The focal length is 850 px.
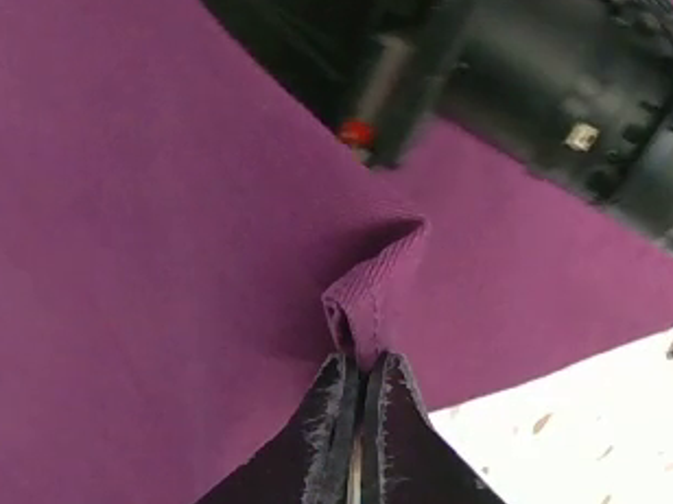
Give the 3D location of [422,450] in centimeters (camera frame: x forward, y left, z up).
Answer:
(9.8, -1.0, -2.3)

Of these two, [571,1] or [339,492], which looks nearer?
[339,492]

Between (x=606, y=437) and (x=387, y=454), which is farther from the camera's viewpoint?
(x=606, y=437)

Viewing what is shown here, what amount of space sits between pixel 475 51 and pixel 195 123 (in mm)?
92

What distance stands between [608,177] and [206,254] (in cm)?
11.9

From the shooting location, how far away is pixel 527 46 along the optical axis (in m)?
0.224

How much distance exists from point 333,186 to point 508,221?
263 mm

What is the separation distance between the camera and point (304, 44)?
26.2cm

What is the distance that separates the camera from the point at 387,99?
0.785ft

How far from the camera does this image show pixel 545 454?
0.511 meters

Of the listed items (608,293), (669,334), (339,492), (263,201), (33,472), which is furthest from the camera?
(669,334)

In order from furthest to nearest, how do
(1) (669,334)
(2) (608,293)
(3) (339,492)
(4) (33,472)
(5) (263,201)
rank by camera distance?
(1) (669,334), (2) (608,293), (4) (33,472), (5) (263,201), (3) (339,492)

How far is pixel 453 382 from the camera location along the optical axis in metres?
0.438

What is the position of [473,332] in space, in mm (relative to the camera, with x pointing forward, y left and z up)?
(431, -70, -41)

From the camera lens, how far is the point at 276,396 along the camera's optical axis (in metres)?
0.181

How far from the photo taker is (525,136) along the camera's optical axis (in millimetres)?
237

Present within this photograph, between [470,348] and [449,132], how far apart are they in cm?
12.1

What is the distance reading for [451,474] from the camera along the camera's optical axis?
0.298 feet

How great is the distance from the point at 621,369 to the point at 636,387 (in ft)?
0.083

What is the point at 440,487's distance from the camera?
0.087m

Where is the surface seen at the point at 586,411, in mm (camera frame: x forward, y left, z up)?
(513, -153, -98)

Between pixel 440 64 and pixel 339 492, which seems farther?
pixel 440 64

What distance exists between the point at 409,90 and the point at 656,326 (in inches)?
12.68
